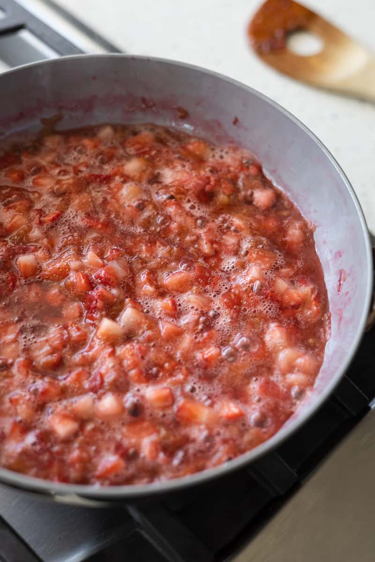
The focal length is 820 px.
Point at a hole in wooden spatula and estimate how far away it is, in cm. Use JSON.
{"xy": [304, 42], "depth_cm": 60.2}
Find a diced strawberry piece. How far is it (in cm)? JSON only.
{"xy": [195, 413], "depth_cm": 40.9}
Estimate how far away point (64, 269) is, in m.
0.45
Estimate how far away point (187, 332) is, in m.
0.44
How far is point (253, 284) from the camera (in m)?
0.46
